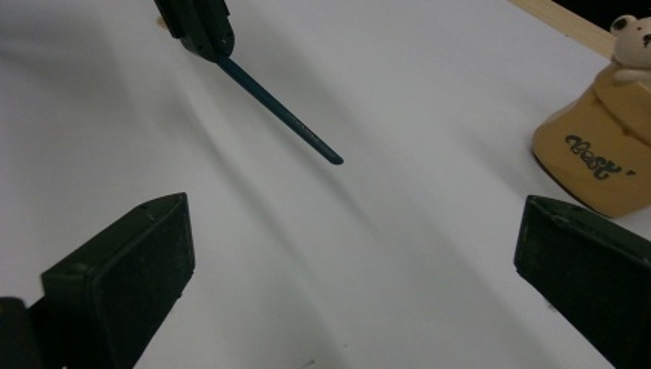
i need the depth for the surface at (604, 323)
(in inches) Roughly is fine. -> It's roughly 3 inches from the lens.
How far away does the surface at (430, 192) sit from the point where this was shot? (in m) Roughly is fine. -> The depth is 0.22 metres.
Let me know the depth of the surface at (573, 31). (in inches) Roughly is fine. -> I'd say 15 inches.
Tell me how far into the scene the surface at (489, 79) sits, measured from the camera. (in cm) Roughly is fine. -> Looks like 29 centimetres.
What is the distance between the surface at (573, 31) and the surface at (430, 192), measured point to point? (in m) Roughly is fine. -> It's about 0.33 metres.
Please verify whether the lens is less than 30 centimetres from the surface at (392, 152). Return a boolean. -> true
